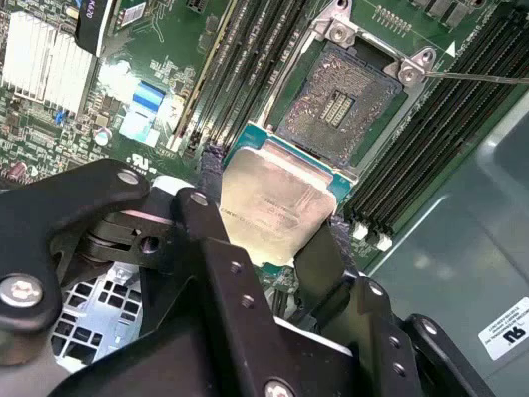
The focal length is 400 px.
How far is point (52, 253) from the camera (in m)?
0.079
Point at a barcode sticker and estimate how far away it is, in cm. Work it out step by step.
Location: (522, 319)
Edge pixels: (502, 316), (521, 341)
Span in pixels = √((521 - 502)² + (341 - 316)²) = 31 px
Physical span ≈ 1.4 cm
Distance from the camera = focal length × physical span / span in pixels = 400 × 1.4 / 31 = 18.1 cm
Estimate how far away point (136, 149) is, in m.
0.283
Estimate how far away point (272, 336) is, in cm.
7.4
